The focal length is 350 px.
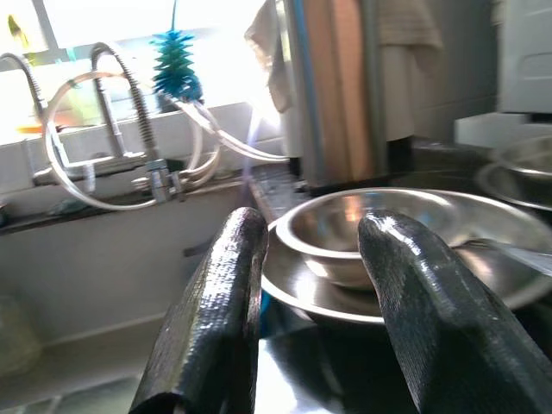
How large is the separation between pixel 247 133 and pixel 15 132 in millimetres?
419

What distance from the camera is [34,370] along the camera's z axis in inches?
22.66

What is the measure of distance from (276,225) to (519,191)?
0.192m

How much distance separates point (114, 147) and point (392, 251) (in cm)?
57.5

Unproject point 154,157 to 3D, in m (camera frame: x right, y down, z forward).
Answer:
(-0.151, -0.054, 0.423)

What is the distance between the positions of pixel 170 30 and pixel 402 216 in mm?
450

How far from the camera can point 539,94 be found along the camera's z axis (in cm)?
47.8

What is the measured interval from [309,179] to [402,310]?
0.372 m

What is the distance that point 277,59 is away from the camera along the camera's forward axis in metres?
0.473

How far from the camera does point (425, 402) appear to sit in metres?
0.066

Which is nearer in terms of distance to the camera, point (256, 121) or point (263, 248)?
point (263, 248)

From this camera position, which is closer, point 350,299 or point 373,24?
point 350,299

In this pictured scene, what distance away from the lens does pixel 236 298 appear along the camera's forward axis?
6.1cm

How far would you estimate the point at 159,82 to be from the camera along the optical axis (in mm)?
426

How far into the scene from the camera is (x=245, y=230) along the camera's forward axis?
8.3 centimetres

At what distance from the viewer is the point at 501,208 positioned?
0.784 ft

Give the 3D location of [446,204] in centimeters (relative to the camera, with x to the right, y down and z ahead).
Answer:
(11.7, 0.3, 23.4)

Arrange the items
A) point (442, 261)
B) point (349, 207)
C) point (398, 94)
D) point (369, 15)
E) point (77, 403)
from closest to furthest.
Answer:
1. point (442, 261)
2. point (77, 403)
3. point (349, 207)
4. point (369, 15)
5. point (398, 94)

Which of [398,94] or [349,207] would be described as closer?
[349,207]

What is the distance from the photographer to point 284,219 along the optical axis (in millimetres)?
254

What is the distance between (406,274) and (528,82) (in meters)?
0.570

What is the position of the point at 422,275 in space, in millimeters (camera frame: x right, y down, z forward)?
(28, 15, 66)

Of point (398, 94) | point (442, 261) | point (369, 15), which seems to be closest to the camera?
point (442, 261)
